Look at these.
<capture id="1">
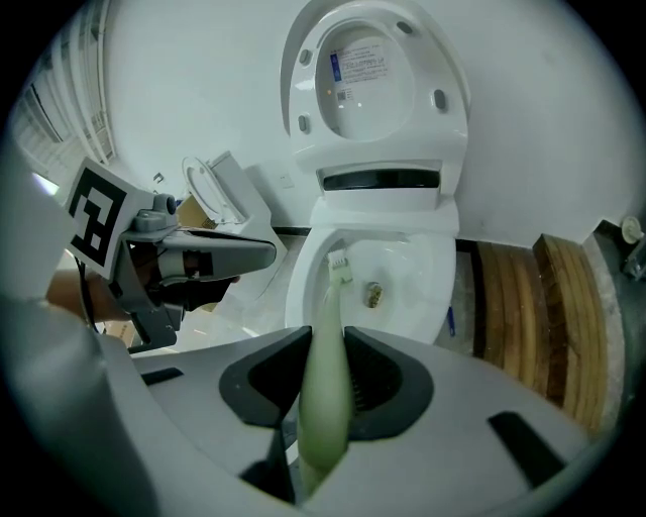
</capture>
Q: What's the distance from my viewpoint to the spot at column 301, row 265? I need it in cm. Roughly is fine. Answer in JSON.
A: {"estimate_cm": 42}
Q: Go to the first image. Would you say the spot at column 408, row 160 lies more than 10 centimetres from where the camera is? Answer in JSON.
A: {"estimate": true}
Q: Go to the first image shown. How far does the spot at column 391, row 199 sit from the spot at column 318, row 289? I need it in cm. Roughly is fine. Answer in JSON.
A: {"estimate_cm": 32}
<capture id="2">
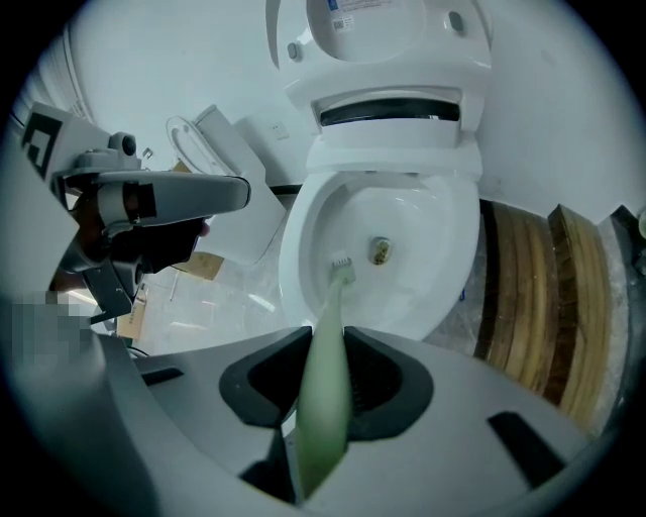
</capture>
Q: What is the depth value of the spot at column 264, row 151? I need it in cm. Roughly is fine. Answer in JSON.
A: {"estimate_cm": 75}
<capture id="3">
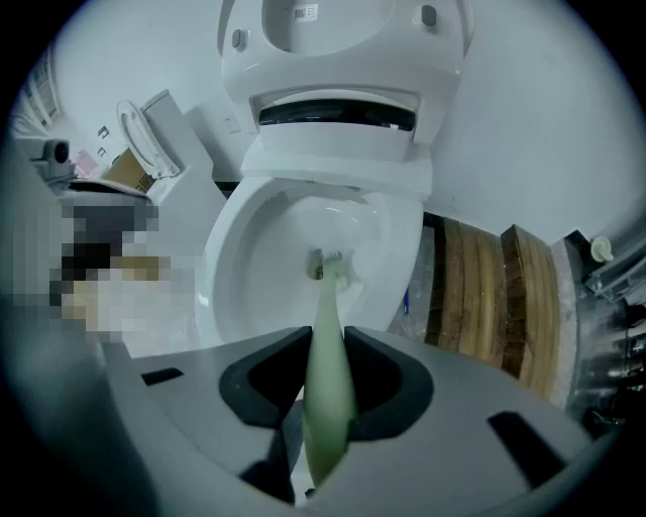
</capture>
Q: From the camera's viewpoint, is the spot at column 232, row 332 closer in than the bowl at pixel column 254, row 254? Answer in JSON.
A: {"estimate": true}
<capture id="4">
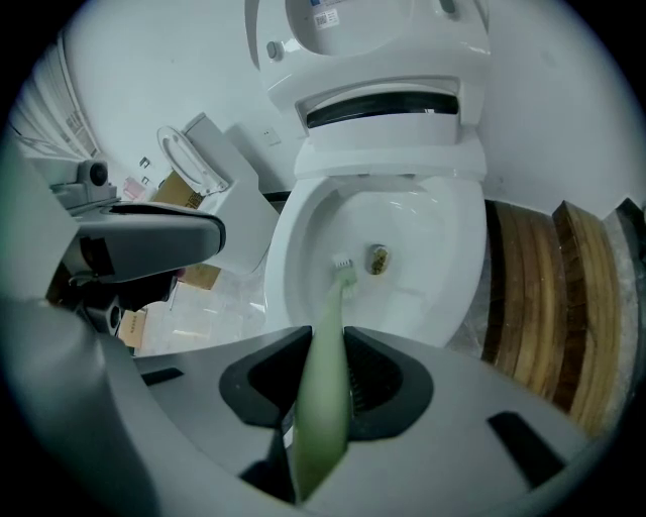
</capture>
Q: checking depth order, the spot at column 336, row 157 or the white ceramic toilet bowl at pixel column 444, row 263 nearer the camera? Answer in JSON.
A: {"estimate": "white ceramic toilet bowl at pixel column 444, row 263"}
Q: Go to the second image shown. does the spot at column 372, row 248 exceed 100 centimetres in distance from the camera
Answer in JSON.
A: {"estimate": false}
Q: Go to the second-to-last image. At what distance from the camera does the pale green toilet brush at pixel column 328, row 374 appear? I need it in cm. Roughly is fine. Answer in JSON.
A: {"estimate_cm": 7}
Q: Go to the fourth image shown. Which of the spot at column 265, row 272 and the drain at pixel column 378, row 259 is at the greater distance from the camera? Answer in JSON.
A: {"estimate": "drain at pixel column 378, row 259"}
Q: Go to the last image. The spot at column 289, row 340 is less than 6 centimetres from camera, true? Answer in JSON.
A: {"estimate": false}
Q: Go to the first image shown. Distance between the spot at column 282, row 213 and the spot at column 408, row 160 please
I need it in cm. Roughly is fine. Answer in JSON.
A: {"estimate_cm": 89}
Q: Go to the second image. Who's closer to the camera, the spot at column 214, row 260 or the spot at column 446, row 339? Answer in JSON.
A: {"estimate": "spot at column 446, row 339"}
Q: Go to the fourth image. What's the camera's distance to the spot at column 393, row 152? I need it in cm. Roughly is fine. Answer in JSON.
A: {"estimate_cm": 24}
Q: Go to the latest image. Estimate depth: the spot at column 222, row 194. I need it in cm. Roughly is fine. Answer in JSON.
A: {"estimate_cm": 64}
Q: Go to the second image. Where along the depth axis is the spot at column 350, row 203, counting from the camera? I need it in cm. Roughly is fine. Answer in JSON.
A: {"estimate_cm": 46}
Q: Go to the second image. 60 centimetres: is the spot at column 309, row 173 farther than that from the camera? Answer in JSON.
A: {"estimate": false}
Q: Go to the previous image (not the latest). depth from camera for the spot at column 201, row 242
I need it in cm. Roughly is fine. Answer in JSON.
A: {"estimate_cm": 70}
